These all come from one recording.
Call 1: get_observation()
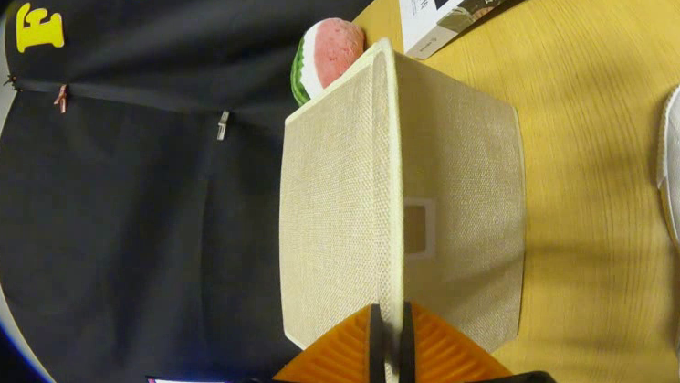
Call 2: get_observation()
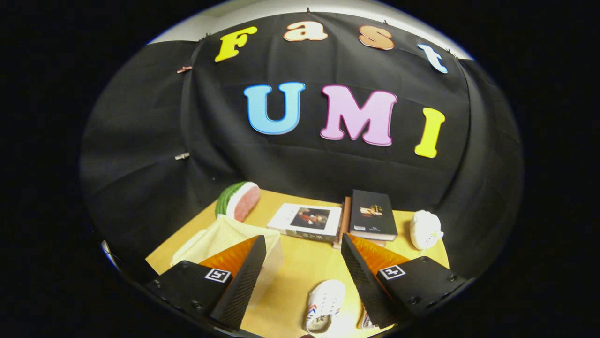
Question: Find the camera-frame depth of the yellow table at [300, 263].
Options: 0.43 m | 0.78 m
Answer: 0.43 m

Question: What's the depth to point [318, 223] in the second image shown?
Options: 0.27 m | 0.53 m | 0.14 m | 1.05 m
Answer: 0.53 m

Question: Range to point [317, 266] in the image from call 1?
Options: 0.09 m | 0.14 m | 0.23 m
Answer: 0.23 m

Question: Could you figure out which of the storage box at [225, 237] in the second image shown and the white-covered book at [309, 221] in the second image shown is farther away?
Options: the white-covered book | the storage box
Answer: the white-covered book

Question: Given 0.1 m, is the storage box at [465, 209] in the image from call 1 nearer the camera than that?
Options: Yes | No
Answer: No

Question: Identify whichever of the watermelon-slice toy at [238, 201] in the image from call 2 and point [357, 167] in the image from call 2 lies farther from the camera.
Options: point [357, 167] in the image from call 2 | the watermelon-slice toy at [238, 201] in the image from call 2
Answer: point [357, 167] in the image from call 2

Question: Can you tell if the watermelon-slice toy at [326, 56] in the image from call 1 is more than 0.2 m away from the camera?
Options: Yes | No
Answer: Yes

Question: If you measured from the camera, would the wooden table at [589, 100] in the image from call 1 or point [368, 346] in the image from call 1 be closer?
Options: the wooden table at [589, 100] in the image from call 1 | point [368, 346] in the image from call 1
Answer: point [368, 346] in the image from call 1

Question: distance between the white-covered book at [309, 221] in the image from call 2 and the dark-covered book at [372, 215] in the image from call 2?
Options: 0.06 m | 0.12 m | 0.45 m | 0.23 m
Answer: 0.23 m

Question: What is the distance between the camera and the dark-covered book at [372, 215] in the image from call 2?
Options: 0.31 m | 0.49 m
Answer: 0.49 m

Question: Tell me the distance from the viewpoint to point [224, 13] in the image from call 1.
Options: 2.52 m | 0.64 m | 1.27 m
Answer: 0.64 m

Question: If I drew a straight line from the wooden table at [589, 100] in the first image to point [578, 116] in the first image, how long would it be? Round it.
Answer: 0.02 m.

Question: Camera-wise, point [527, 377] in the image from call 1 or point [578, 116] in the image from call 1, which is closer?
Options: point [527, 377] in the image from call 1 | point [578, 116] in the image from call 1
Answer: point [527, 377] in the image from call 1

